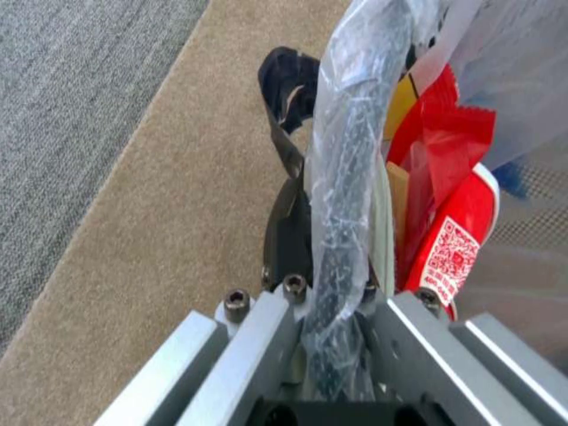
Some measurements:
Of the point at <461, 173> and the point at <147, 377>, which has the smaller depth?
the point at <147, 377>
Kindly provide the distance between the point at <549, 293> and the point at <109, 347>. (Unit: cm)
40.2 centimeters
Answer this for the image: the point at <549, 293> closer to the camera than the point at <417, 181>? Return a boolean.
false
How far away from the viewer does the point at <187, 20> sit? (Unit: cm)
48.4 centimeters
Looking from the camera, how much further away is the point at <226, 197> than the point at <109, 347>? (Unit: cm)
6.8 centimeters
